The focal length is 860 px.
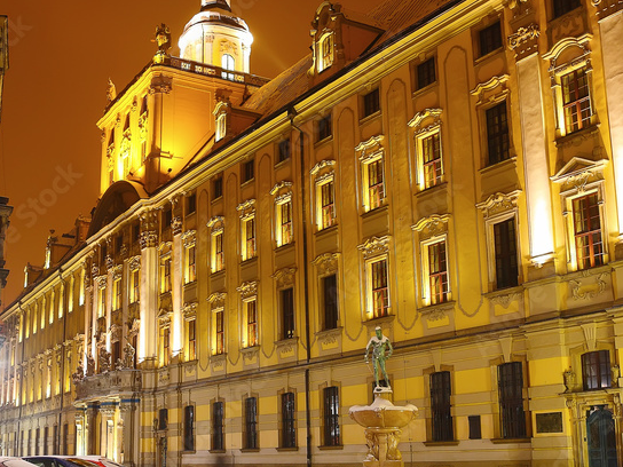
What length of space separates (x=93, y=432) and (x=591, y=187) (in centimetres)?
3911

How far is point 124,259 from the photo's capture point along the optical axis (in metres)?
53.6

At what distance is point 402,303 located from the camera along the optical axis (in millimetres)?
31508

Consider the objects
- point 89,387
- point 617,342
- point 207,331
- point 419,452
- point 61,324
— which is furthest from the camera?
point 61,324

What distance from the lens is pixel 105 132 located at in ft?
220

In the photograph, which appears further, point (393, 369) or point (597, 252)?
point (393, 369)

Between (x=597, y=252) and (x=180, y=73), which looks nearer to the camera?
(x=597, y=252)

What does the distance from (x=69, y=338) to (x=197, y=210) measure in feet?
77.5

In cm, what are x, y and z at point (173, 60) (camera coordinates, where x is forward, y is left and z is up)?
(5787, 930, 1164)

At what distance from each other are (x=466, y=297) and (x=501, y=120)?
5.95 metres

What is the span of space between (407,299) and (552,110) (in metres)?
8.45

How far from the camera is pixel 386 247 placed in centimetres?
3246

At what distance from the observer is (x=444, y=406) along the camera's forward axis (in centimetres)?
2928

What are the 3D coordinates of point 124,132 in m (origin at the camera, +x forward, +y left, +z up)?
(61.34, 13.46, 7.26)

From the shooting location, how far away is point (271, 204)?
131ft

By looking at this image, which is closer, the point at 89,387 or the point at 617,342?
the point at 617,342

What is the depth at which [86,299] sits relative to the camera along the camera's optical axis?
198 ft

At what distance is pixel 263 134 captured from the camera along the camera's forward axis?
41.0 meters

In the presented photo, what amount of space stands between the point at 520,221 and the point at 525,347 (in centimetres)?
395

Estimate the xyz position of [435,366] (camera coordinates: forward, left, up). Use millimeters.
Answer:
(29672, -4275, -4615)

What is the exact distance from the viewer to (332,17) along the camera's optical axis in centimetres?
3844

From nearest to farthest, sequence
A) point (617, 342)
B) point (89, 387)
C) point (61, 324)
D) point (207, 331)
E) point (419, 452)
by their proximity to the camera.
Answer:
1. point (617, 342)
2. point (419, 452)
3. point (207, 331)
4. point (89, 387)
5. point (61, 324)

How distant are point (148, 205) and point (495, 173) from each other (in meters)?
27.9
